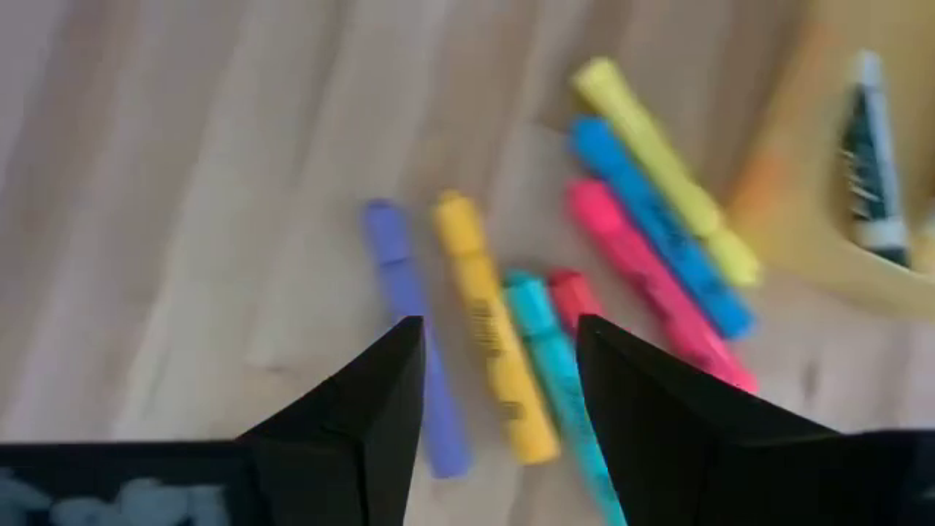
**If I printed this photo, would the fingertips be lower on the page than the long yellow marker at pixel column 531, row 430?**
no

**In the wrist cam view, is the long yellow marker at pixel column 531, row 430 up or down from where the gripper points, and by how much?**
3.2 inches down

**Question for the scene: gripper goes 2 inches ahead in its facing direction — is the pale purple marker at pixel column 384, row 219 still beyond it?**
yes

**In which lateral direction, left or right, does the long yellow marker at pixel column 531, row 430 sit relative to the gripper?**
right

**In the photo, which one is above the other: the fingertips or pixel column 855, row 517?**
the fingertips

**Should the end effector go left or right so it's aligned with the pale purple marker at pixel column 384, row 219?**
left

